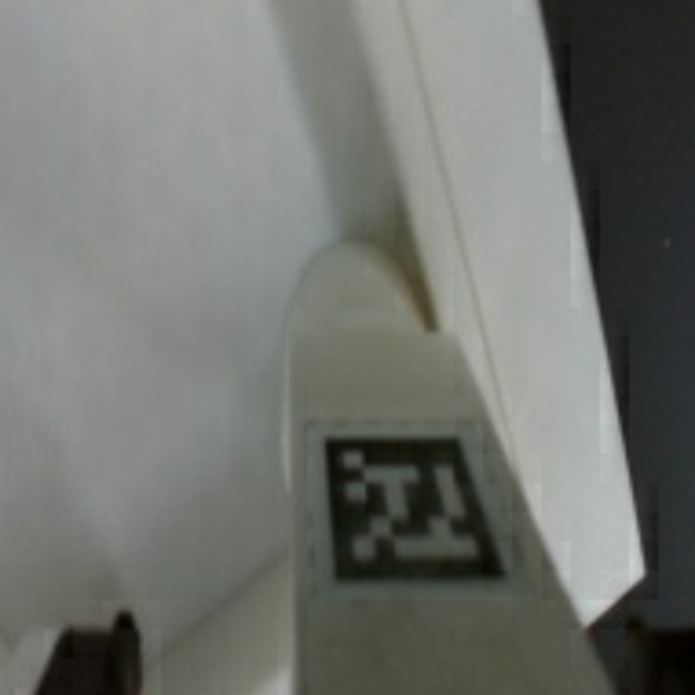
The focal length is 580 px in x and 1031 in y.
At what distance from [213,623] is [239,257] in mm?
54

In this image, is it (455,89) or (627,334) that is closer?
(455,89)

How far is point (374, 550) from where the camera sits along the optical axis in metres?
0.07

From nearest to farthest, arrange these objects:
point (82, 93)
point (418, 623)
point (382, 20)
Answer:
1. point (418, 623)
2. point (382, 20)
3. point (82, 93)

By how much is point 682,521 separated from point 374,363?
0.11 metres

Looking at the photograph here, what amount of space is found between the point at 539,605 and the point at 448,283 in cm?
4.8

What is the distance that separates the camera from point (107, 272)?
127mm

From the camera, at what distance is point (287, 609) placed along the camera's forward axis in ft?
0.44

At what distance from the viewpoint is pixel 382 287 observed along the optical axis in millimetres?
113

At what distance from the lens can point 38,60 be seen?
0.12 m

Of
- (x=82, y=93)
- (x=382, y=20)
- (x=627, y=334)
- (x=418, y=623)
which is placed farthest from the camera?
(x=627, y=334)

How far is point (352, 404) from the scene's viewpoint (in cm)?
8.9

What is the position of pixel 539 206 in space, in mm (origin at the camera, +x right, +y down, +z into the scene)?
(35, -14, 105)

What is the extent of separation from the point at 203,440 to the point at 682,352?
119mm

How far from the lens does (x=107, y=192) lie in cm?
12.3

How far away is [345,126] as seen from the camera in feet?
0.41

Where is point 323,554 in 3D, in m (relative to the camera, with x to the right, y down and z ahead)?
(-0.003, 0.014, 0.068)

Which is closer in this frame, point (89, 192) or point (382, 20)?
point (382, 20)

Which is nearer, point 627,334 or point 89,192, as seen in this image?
point 89,192

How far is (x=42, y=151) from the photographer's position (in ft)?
0.40

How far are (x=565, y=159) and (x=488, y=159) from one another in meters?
0.01

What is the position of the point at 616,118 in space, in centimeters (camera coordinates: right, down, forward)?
(6.1, -2.9, 13.2)

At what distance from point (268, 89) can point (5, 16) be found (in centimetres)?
5.2
